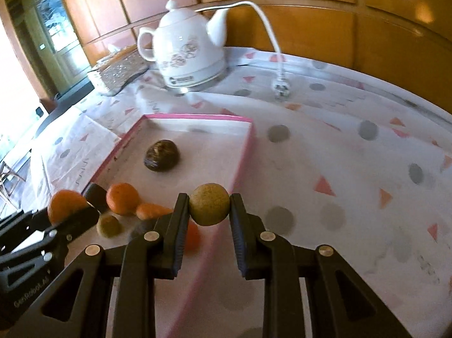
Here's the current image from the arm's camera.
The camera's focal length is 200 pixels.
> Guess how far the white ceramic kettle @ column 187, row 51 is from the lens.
13.3 in
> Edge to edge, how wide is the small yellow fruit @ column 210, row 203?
0.9 in
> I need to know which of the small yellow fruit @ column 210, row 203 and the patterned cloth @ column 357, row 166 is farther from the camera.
the patterned cloth
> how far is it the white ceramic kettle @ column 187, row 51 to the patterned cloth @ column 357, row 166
13.2 in
